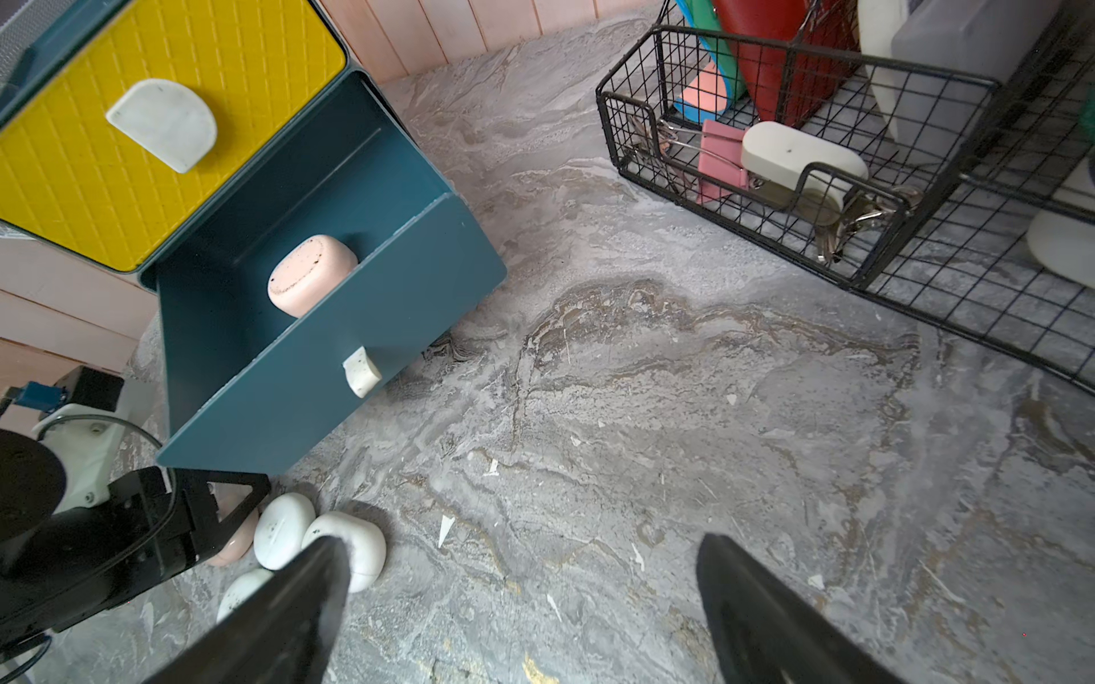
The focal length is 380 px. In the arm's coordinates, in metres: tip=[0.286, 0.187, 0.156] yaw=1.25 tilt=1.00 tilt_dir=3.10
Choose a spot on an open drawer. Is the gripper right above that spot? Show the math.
Open drawer: at (283, 380)
Spot straight below the gripper: (628, 554)
Error right in the image ≈ -0.137 m
Error up in the image ≈ 0.068 m
Image right, in the arm's axes = (cos(yaw), sin(yaw)) = (cos(1.25), sin(1.25)) = (0.315, 0.949)
Image up, in the arm's axes = (-sin(yaw), cos(yaw)) = (-0.949, 0.315)
Move = error right × image right + error up × image up = -0.137 × (0.315, 0.949) + 0.068 × (-0.949, 0.315) = (-0.108, -0.109) m
Goal = tip + move = (0.286, 0.187) + (-0.108, -0.109) = (0.178, 0.078) m
Length of the move = √((-0.108)² + (-0.109)²) = 0.153 m
Lined up (within 0.02 m)? 0.153 ≥ 0.02, so no
